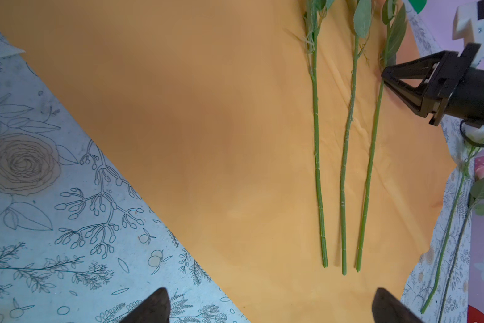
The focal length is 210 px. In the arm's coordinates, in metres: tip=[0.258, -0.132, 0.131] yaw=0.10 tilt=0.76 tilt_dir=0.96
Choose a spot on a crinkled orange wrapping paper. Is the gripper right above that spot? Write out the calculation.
Crinkled orange wrapping paper: pixel (174, 70)
Going straight down, the gripper lands at: (203, 247)
Offset right in the picture ≈ -0.031 m
Offset up in the picture ≈ 0.151 m
Picture right, in the arm's axes = (cos(yaw), sin(yaw)) = (cos(0.10), sin(0.10)) = (0.995, 0.100)
Picture up, in the arm's axes = (-sin(yaw), cos(yaw)) = (-0.100, 0.995)
Move = offset right * picture right + offset up * picture up = -0.031 * (0.995, 0.100) + 0.151 * (-0.100, 0.995) = (-0.046, 0.147) m
New position = tip + move = (0.258, -0.132) + (-0.046, 0.147) = (0.212, 0.015) m
Distance to move = sqrt((-0.046)^2 + 0.147^2) = 0.154 m
Lined up (within 0.02 m)? 0.154 >= 0.02, so no
